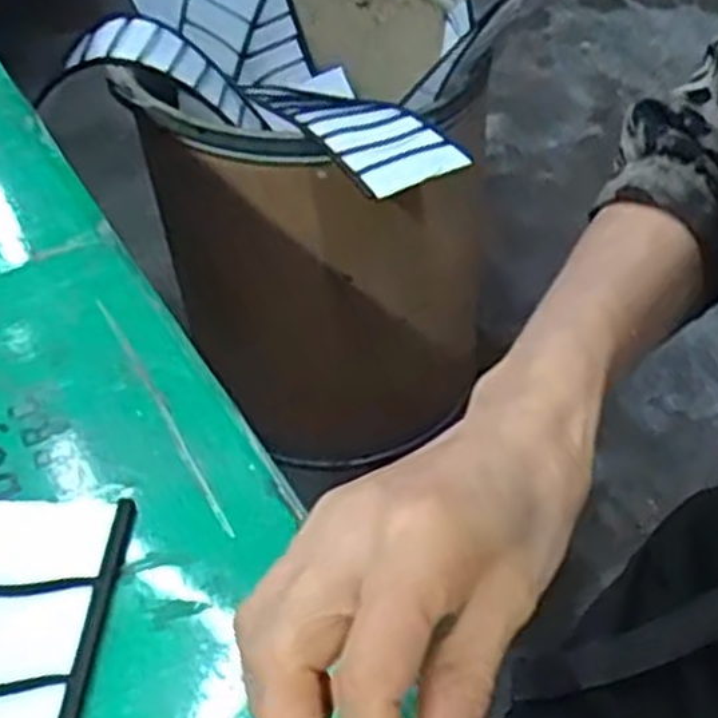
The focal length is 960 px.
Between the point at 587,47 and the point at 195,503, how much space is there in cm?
189.7

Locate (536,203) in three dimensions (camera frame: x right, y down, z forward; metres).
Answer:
(0.313, -0.271, 1.674)

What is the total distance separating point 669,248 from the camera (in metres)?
0.33

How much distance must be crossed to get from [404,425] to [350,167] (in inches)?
18.83

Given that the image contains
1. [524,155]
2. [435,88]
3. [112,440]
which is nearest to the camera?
[112,440]

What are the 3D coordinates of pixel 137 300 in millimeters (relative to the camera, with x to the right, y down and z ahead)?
(-105, -28, 476)

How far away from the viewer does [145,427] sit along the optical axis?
417 millimetres

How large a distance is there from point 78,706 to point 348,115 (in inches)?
26.67

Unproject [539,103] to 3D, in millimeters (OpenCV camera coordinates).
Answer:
(348, -489, 1839)

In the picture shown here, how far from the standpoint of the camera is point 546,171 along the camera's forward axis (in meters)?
1.67

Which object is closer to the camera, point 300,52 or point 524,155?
point 300,52

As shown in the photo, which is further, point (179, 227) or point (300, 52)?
point (300, 52)

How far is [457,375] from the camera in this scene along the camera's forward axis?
1.19m

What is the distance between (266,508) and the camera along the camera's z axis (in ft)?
1.26

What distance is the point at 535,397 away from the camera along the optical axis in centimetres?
28.2

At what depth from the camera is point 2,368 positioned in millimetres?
441

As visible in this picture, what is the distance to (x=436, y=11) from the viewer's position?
3.835ft

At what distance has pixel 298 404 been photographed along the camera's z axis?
1.14 metres

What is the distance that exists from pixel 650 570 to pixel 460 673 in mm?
252

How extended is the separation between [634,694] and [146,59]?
0.80m

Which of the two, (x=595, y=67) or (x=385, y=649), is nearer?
(x=385, y=649)

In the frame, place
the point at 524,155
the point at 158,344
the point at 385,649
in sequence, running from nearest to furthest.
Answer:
1. the point at 385,649
2. the point at 158,344
3. the point at 524,155

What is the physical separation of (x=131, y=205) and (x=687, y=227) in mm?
1404
